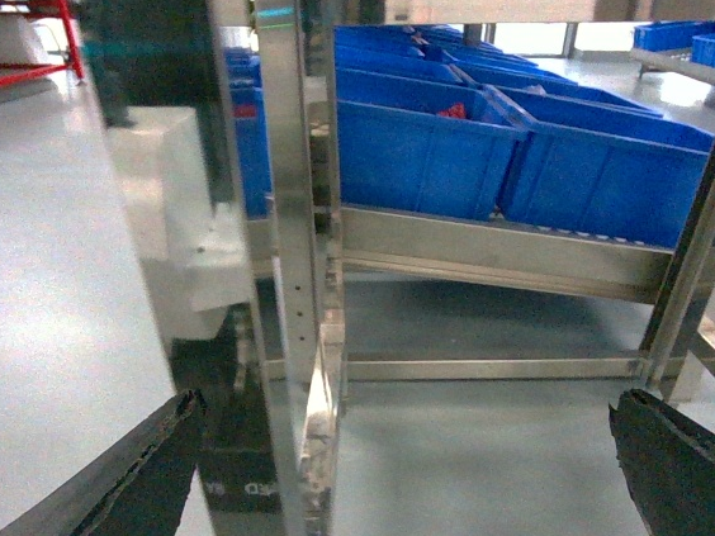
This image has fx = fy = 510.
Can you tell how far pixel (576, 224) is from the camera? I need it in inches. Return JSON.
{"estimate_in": 34.9}

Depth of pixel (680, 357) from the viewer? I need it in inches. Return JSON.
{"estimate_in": 32.0}

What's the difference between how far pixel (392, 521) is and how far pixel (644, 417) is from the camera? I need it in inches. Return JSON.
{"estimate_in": 23.8}

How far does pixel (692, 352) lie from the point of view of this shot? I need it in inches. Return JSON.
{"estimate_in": 30.5}

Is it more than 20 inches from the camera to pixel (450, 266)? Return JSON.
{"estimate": true}

